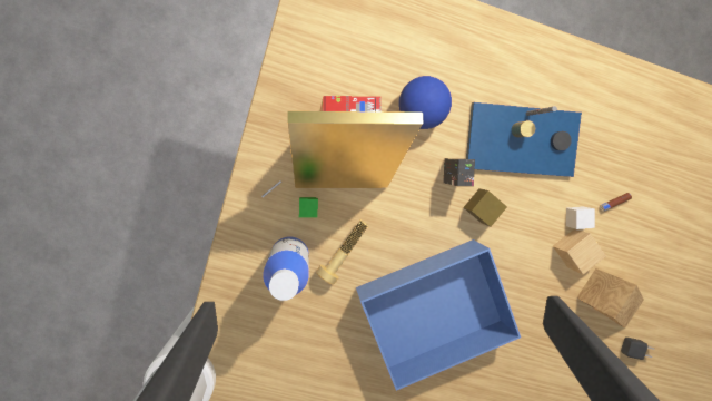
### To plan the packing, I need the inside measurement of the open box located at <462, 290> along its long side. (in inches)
7

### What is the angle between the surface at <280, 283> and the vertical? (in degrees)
90

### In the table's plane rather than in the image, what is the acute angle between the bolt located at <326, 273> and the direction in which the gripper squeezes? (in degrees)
54

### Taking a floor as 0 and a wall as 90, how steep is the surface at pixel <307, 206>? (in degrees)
0

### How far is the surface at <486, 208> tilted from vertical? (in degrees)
90

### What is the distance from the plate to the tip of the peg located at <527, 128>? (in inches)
1

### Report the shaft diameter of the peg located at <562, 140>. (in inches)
1

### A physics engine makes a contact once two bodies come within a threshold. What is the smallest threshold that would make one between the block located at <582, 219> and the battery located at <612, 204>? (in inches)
1

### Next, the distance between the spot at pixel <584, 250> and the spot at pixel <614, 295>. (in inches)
3

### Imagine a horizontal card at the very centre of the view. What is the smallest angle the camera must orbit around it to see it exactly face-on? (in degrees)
8

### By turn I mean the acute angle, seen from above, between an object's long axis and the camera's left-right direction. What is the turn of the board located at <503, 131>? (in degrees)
5

